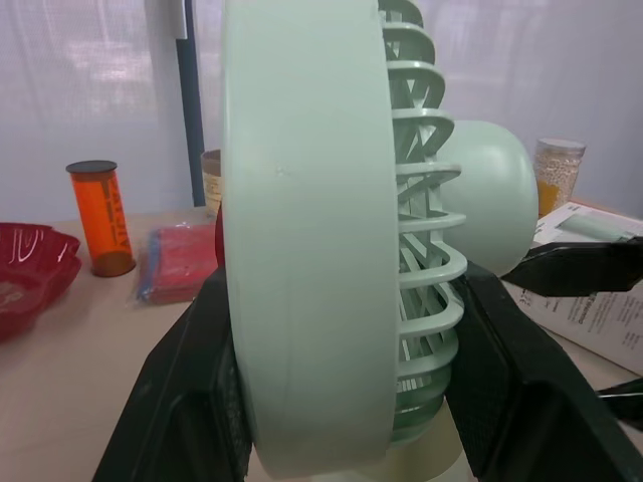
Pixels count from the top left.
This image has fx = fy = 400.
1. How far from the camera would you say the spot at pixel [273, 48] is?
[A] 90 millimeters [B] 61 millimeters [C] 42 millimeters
[B]
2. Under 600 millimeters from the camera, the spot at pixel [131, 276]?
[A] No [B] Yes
[B]
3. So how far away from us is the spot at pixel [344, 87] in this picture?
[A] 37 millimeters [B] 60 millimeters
[B]
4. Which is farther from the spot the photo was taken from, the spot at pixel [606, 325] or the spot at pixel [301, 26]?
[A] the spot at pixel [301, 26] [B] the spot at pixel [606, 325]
[B]
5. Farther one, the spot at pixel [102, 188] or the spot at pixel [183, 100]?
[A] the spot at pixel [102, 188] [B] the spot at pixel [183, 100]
[B]
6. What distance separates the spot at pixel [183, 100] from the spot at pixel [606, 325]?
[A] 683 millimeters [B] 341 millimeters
[A]
